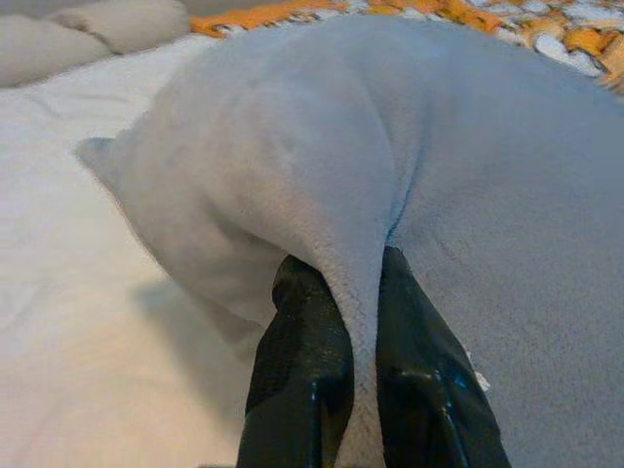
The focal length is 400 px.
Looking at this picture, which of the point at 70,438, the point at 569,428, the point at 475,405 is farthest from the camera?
the point at 70,438

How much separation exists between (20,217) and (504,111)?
0.566m

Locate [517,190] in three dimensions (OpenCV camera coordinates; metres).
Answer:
(0.061, -0.013, 0.118)

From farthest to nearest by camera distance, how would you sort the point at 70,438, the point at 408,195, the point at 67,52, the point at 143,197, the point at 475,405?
1. the point at 67,52
2. the point at 70,438
3. the point at 143,197
4. the point at 408,195
5. the point at 475,405

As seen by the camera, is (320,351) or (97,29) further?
(97,29)

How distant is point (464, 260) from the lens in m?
0.105

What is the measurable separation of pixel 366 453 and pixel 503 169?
0.093 metres

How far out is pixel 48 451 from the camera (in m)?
0.274

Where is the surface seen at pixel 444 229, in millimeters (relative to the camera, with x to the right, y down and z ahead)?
(36, -1, 110)

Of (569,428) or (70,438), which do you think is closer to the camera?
(569,428)

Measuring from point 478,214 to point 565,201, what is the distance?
2.8 cm

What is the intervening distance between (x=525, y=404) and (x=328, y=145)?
0.228 feet

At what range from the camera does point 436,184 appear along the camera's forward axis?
11.4 cm

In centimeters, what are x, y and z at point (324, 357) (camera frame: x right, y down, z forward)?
(0.2, 1.9, 6.1)

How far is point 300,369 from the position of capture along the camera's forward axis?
0.059 m

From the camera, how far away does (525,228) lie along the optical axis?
0.112 metres

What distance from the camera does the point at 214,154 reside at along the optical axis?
0.111 meters

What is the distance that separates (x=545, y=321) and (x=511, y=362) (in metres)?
0.016

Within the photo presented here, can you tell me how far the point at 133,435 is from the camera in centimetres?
28.0

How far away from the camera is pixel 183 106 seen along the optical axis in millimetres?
152

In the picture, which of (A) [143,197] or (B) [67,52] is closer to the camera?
(A) [143,197]

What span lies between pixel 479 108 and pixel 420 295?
0.085m

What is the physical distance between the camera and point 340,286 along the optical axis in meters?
0.068
